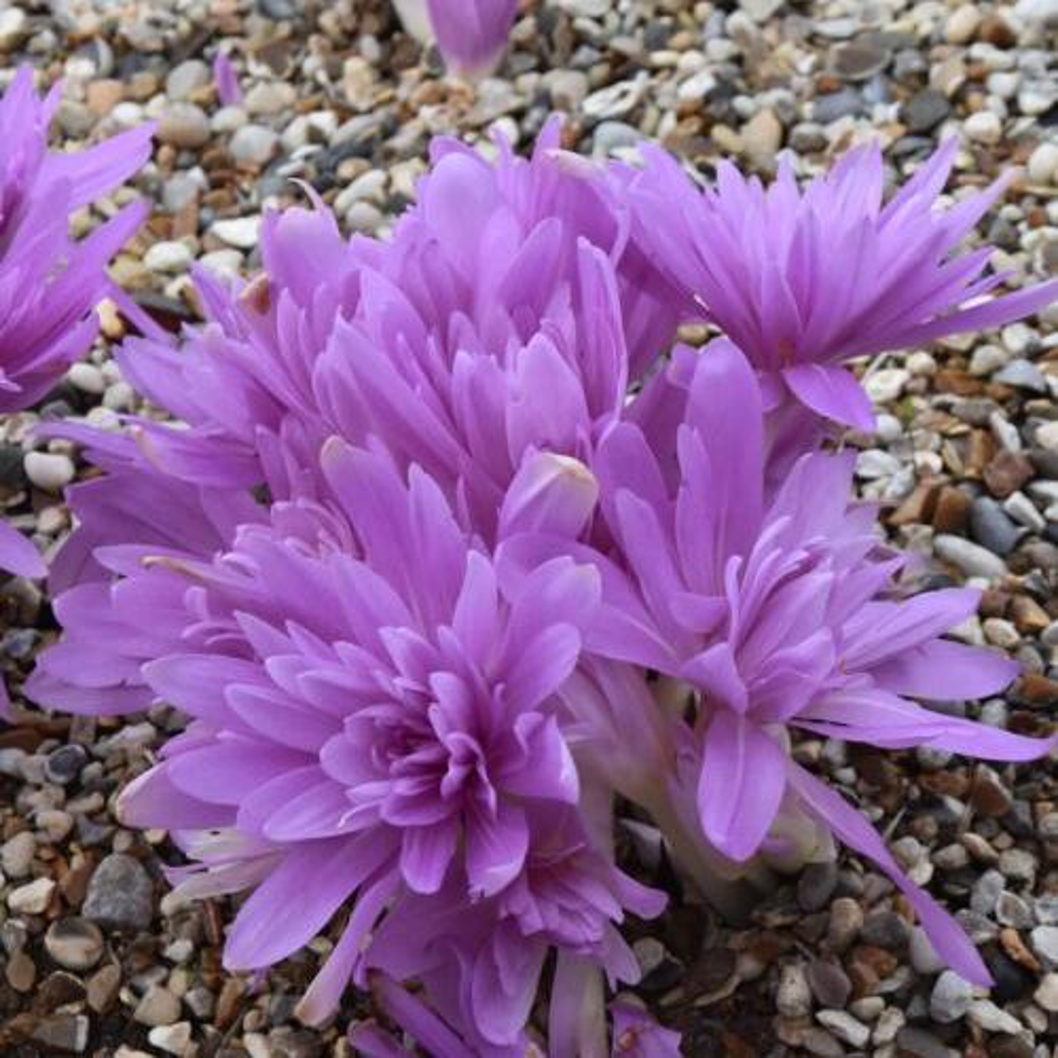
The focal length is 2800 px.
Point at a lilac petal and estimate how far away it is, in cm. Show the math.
Location: (889, 866)
Edges: (794, 767), (991, 982)
Size in the image = √((991 - 794)² + (982 - 767)²) = 292 px
Actual size ≈ 5.3 cm
Distance = focal length · actual size / size in the image = 2800 · 5.3 / 292 = 50.8 cm
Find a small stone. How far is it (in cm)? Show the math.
Location: (119, 894)
Edges: (115, 853), (123, 927)
Size in the image = √((123 - 115)² + (927 - 853)²) = 74 px
Actual size ≈ 1.6 cm
Distance = focal length · actual size / size in the image = 2800 · 1.6 / 74 = 60.5 cm
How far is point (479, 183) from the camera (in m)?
0.54
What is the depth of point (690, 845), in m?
0.54
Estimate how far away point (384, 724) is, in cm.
48.2
